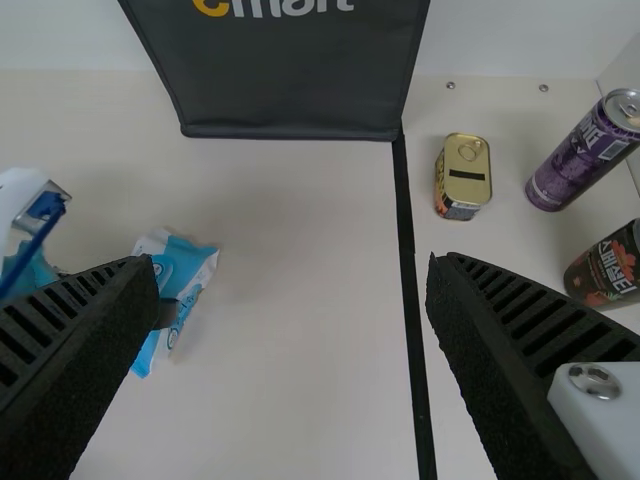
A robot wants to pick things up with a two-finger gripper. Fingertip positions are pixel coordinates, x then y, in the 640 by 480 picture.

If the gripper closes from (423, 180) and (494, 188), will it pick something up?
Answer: Yes

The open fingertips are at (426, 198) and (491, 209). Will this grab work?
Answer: Yes

